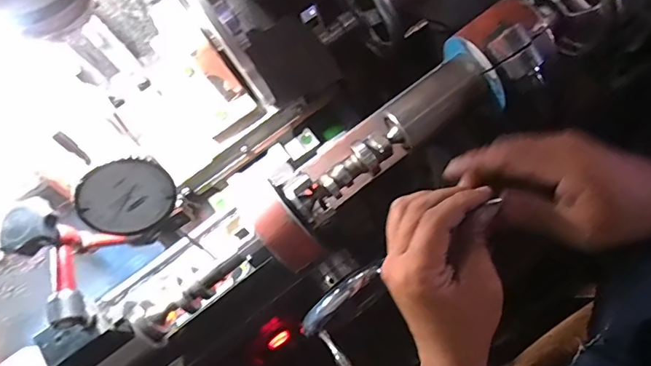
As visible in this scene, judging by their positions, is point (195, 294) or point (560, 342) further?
point (560, 342)

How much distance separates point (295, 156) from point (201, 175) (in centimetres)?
11.1

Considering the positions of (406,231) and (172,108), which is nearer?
(406,231)

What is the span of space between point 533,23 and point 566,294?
1.464 ft

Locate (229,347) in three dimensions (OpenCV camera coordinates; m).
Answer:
(-0.152, 0.270, 0.750)

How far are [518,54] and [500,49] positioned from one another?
0.016 m

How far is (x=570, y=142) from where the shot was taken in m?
0.292

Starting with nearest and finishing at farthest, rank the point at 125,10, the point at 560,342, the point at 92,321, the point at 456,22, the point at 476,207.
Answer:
the point at 476,207, the point at 92,321, the point at 560,342, the point at 125,10, the point at 456,22

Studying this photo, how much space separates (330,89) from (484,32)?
0.802ft

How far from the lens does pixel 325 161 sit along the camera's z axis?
0.430m

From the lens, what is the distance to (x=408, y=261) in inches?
11.32

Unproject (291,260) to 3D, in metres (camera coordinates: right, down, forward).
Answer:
(-0.024, 0.061, 0.357)

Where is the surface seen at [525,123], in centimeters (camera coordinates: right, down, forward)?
(39.9, -11.9, 84.8)

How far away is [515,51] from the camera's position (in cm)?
33.4

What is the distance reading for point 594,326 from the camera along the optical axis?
0.482m

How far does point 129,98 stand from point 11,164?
0.198 m

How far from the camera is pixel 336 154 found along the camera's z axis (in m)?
0.430

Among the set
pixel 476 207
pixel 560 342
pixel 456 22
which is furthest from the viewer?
pixel 456 22

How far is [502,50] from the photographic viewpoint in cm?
34.3

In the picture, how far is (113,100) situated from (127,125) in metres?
0.046

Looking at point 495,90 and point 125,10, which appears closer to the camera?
point 495,90

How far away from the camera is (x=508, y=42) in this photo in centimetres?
33.7

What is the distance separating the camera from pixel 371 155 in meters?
0.374
